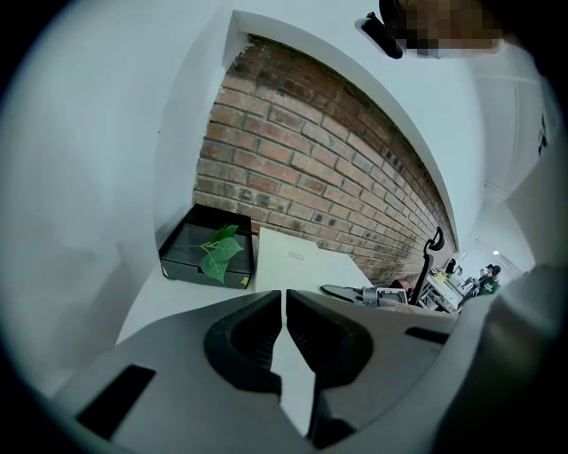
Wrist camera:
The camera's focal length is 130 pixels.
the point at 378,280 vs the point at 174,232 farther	the point at 378,280
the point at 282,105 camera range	368 millimeters
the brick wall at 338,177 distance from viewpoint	538 millimeters
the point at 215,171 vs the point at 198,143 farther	the point at 215,171
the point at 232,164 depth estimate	426 millimeters
